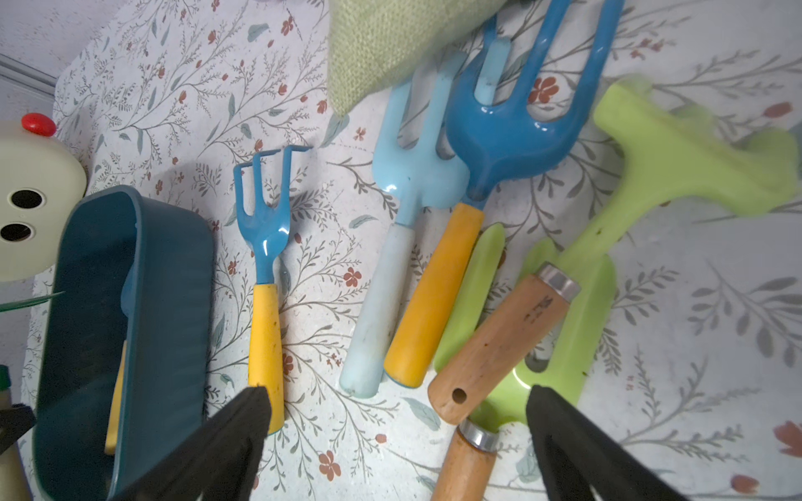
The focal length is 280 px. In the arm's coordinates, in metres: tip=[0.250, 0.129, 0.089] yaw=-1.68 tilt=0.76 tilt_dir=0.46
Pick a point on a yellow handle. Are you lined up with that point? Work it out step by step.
Yellow handle: at (265, 366)
Going straight down, the gripper lands at: (447, 367)
Error right in the image ≈ -0.140 m
Error up in the image ≈ -0.016 m
Image right, in the arm's axes = (cos(yaw), sin(yaw)) = (cos(-1.68), sin(-1.68)) = (-0.109, -0.994)
Image up, in the arm's axes = (-sin(yaw), cos(yaw)) = (0.994, -0.109)
Move = error right * image right + error up * image up = -0.140 * (-0.109, -0.994) + (-0.016) * (0.994, -0.109) = (-0.001, 0.141) m
Goal = tip + move = (0.250, 0.129) + (-0.001, 0.141) = (0.249, 0.270) m
Distance to move = sqrt((-0.001)^2 + 0.141^2) = 0.141 m
Lined up (within 0.02 m)? 0.141 >= 0.02, so no
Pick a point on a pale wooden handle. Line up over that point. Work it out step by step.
Pale wooden handle: at (533, 308)
Going straight down, the gripper lands at: (447, 367)
Error right in the image ≈ 0.041 m
Error up in the image ≈ 0.030 m
Image right, in the arm's axes = (cos(yaw), sin(yaw)) = (cos(-1.68), sin(-1.68)) = (-0.109, -0.994)
Image up, in the arm's axes = (-sin(yaw), cos(yaw)) = (0.994, -0.109)
Move = error right * image right + error up * image up = 0.041 * (-0.109, -0.994) + 0.030 * (0.994, -0.109) = (0.025, -0.044) m
Goal = tip + move = (0.250, 0.129) + (0.025, -0.044) = (0.275, 0.085) m
Distance to move = sqrt(0.025^2 + (-0.044)^2) = 0.051 m
Lined up before moving (within 0.02 m)? 0.051 >= 0.02, so no
